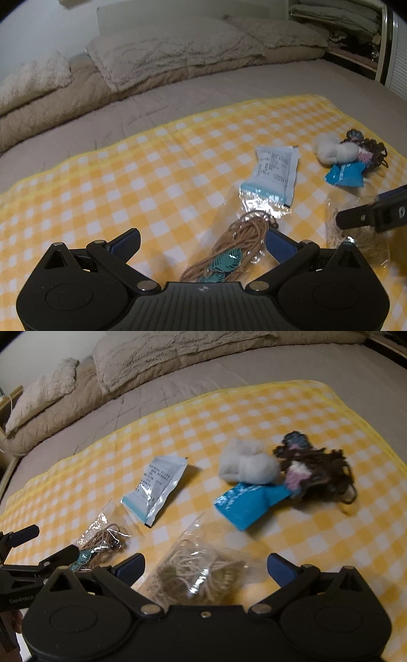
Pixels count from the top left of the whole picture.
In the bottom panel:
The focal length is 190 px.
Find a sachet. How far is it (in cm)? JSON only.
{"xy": [155, 489], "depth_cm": 21.9}
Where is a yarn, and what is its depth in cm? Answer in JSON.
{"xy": [320, 473], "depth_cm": 15.1}
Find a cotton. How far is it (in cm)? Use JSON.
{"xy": [246, 465], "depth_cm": 18.1}
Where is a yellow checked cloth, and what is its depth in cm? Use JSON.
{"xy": [254, 407], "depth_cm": 28.8}
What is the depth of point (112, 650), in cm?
3.4
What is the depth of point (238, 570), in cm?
15.3
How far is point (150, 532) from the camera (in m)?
0.210
